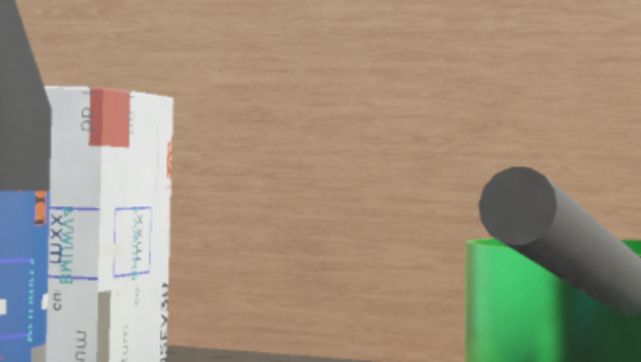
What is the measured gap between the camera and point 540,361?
1.918 feet

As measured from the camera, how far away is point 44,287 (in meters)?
0.426

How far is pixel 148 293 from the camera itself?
825mm

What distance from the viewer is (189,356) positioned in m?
1.007

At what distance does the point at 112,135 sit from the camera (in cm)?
77.6

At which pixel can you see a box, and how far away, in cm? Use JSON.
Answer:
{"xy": [106, 237], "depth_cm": 77.2}
